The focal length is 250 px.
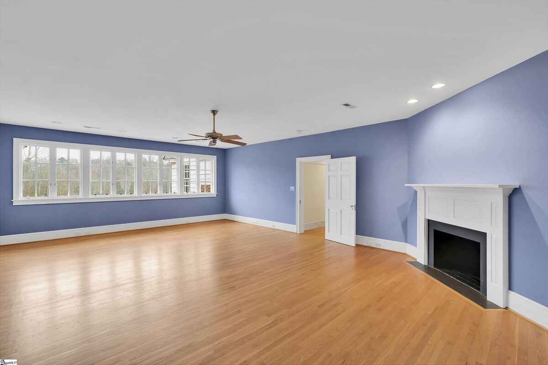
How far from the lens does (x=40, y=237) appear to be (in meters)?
5.96

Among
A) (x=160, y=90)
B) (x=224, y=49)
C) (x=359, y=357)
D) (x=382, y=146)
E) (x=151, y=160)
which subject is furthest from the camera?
(x=151, y=160)

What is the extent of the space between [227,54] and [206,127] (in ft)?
11.7

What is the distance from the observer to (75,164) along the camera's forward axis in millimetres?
6512

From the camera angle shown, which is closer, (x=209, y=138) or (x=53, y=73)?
(x=53, y=73)

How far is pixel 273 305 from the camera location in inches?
114

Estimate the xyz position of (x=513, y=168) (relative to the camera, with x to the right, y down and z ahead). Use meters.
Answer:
(2.73, -0.16, 2.83)

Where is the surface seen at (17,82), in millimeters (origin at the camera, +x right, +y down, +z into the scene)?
(-3327, -1301, 3209)

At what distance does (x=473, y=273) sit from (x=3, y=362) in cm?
520

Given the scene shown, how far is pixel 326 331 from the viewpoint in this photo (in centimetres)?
237

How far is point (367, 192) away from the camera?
563 cm

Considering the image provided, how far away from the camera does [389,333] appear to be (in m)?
2.35

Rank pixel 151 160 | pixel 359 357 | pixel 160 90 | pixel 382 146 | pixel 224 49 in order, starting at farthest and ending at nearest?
pixel 151 160, pixel 382 146, pixel 160 90, pixel 224 49, pixel 359 357

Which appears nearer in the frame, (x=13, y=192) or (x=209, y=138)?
(x=209, y=138)

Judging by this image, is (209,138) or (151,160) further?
(151,160)

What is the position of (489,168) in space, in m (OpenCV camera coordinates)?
(2.72, -0.18, 3.12)

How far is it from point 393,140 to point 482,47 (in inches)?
114

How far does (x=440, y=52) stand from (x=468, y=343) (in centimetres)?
276

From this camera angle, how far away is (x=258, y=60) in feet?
8.69

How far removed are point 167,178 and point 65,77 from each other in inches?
212

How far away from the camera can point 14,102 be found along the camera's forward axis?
4.04m

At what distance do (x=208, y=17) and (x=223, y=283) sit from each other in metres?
3.17

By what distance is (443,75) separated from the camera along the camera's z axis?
301 cm
